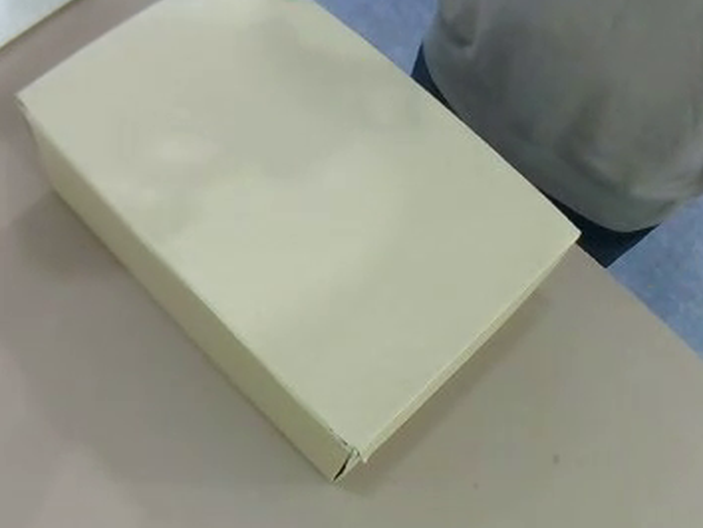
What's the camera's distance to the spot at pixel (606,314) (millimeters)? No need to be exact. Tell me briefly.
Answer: 579 mm or so.
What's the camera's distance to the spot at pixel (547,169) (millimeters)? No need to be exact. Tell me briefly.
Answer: 748 mm or so.
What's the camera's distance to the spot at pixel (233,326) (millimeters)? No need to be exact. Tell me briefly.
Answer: 411 mm or so.
